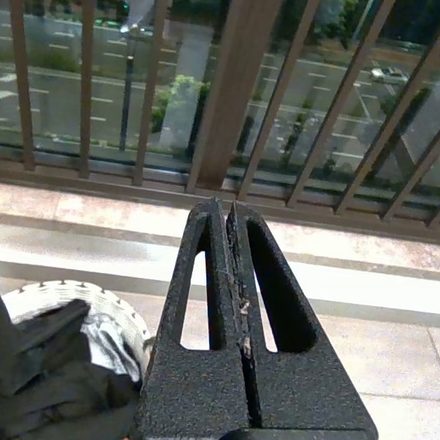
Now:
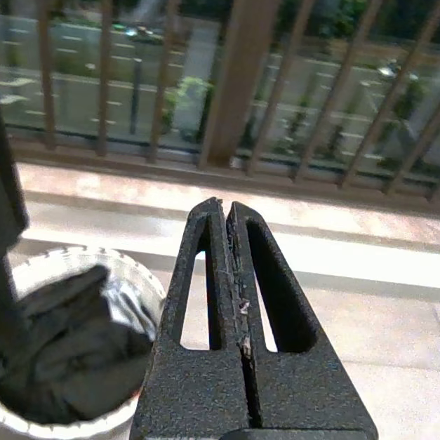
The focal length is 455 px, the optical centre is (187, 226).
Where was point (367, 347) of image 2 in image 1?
[362, 376]
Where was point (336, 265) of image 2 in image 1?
[330, 290]
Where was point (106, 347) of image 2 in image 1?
[84, 395]
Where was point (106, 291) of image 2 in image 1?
[86, 327]
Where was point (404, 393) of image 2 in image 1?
[400, 426]
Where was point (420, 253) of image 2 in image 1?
[417, 278]
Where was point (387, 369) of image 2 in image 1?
[383, 400]
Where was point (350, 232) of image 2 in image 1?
[346, 258]
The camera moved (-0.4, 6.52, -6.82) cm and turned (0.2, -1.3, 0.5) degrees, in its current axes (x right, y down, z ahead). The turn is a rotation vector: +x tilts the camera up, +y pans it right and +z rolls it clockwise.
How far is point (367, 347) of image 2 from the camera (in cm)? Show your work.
Same point in image 1: (362, 376)
Lens distortion: small
Corrected for the turn = (362, 376) rotated by (-0.2, 1.3, -0.5) degrees = (375, 378)
Disparity in y = 378 - 347 = 31 px
Pixels from centre = 378 - 226 = 152 px
Depth = (focal length · move down - pixels from centre · move ahead) / disparity = (455 · 6.52 - 152 · (-6.82)) / 31 = (2966.6 - (-1036.64)) / 31 = 4003.24 / 31 = 129.1 cm
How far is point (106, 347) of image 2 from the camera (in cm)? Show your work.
Same point in image 1: (84, 395)
Lens distortion: small
Corrected for the turn = (84, 395) rotated by (-0.2, 1.3, -0.5) degrees = (96, 397)
Disparity in y = 397 - 347 = 50 px
Pixels from centre = 397 - 226 = 171 px
Depth = (focal length · move down - pixels from centre · move ahead) / disparity = (455 · 6.52 - 171 · (-6.82)) / 50 = (2966.6 - (-1166.22)) / 50 = 4132.82 / 50 = 82.7 cm
